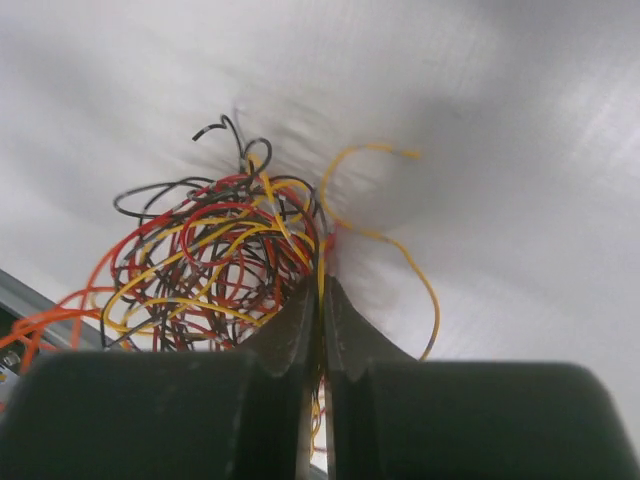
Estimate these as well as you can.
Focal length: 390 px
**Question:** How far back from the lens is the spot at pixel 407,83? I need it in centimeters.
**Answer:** It's roughly 12.8 cm from the lens.

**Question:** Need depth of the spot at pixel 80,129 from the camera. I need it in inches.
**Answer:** Depth: 7.7 in.

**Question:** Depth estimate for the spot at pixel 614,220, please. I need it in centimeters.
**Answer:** The depth is 12.1 cm.

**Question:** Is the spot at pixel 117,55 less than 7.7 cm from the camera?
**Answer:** No

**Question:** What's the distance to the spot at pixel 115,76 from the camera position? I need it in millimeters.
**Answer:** The spot at pixel 115,76 sits about 173 mm away.

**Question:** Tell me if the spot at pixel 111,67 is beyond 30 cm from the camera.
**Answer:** No

